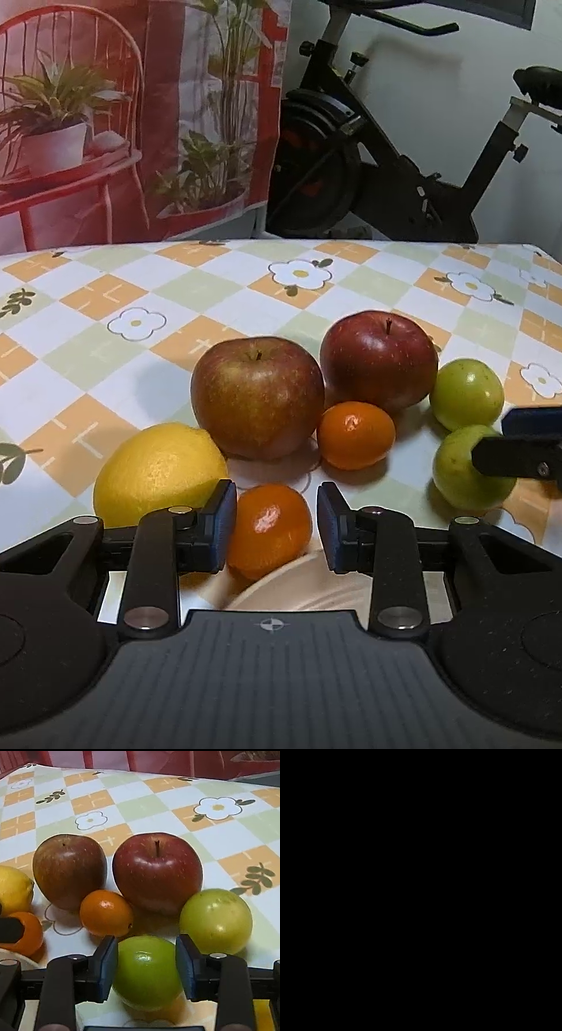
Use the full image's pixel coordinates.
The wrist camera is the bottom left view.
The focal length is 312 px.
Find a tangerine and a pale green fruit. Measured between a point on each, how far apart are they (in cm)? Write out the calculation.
Tangerine: at (106, 913), depth ≈ 21.8 cm
Pale green fruit: at (216, 921), depth ≈ 18.4 cm
Offset across the image ≈ 7.1 cm
Depth offset = 21.8 - 18.4 = 3.4 cm
Total distance = √(offset across the image² + depth offset²) = √(7.1² + 3.4²) = 7.9 cm
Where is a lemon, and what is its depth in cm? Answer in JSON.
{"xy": [0, 886], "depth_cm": 23.3}
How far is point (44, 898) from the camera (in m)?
0.283
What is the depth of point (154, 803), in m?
0.391
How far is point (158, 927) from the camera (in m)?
0.236
